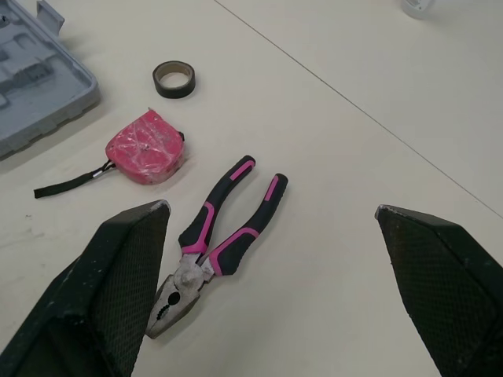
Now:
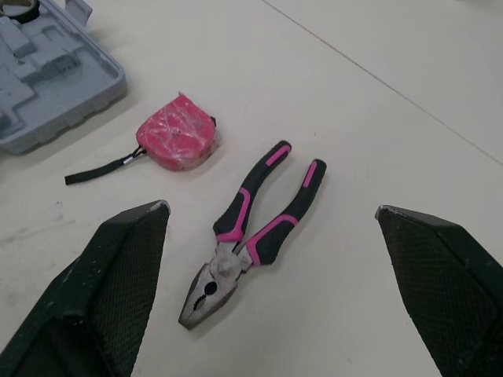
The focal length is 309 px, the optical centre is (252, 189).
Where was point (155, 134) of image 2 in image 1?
[123, 149]
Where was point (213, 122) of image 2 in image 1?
[181, 138]
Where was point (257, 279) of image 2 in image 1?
[219, 288]
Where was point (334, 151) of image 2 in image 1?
[296, 166]
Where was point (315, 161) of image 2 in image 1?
[277, 175]
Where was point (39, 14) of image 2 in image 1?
[10, 21]
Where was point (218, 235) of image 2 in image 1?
[182, 247]
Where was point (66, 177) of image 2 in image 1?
[35, 191]
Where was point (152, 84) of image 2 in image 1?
[123, 97]
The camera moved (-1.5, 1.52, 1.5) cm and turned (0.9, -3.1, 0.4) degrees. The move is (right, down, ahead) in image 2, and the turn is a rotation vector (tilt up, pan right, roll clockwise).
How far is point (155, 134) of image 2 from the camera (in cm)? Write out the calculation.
In image 1: (123, 149)
Lens distortion: small
Without the rotation = (123, 149) rotated by (-0.9, 3.1, -0.4) degrees = (142, 156)
Shift in y = 156 - 134 = 22 px
Pixels from centre = 156 - 189 = -33 px
Depth = (focal length * move down - pixels from centre * move ahead) / shift = (309 * 1.52 - (-33) * 1.5) / 22 = (469.68 - (-49.5)) / 22 = 519.18 / 22 = 23.6 cm
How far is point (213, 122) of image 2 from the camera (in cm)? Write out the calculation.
In image 1: (181, 138)
Lens distortion: small
Without the rotation = (181, 138) rotated by (-0.9, 3.1, -0.4) degrees = (198, 144)
Shift in y = 144 - 122 = 22 px
Pixels from centre = 144 - 189 = -45 px
Depth = (focal length * move down - pixels from centre * move ahead) / shift = (309 * 1.52 - (-45) * 1.5) / 22 = (469.68 - (-67.5)) / 22 = 537.18 / 22 = 24.4 cm
